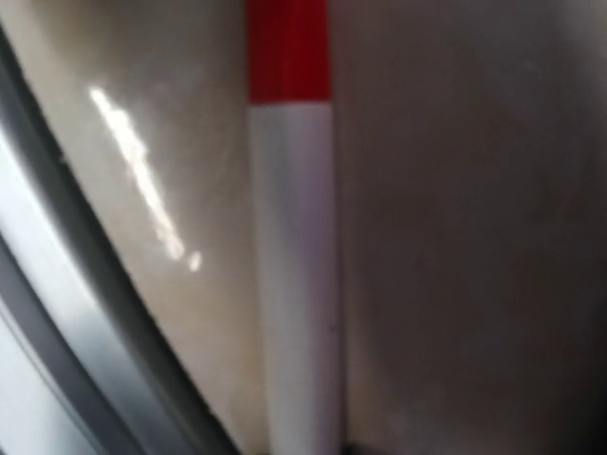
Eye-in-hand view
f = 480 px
[INFO] the surface at <188, 228> distance from viewpoint (inches): 3.1
[INFO] the surface at <517, 233> distance from viewpoint (inches): 3.3
[INFO] the surface at <40, 362> distance from viewpoint (inches): 3.2
[INFO] the surface at <28, 406> distance from viewpoint (inches): 3.3
[INFO] the surface at <156, 69> distance from viewpoint (inches): 2.9
[INFO] the surface at <125, 95> distance from viewpoint (inches): 2.9
[INFO] the surface at <458, 395> camera depth (inches): 3.6
[INFO] the surface at <517, 233> → the surface at <40, 362> length (inches): 3.6
